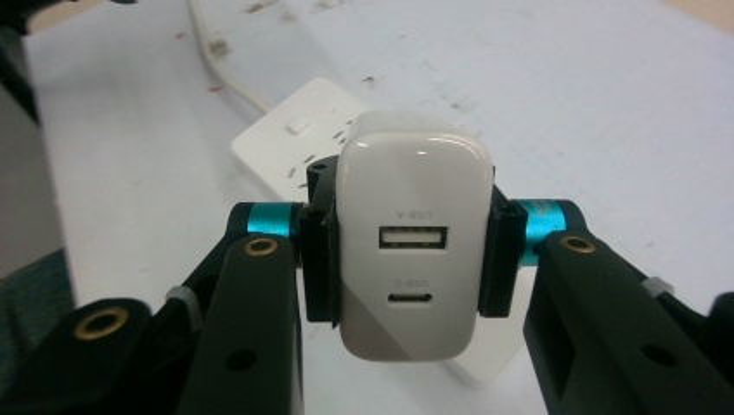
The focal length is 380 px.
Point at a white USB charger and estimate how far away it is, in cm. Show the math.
Position in the image: (412, 244)
Endpoints: (340, 236), (483, 236)
Apparent size = 483 - 340 = 143 px
Actual size ~ 3.4 cm
Distance from the camera = focal length * actual size / apparent size = 380 * 3.4 / 143 = 9.0 cm
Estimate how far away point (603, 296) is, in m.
0.06
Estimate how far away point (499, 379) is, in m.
0.19
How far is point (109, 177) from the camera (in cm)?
29.5
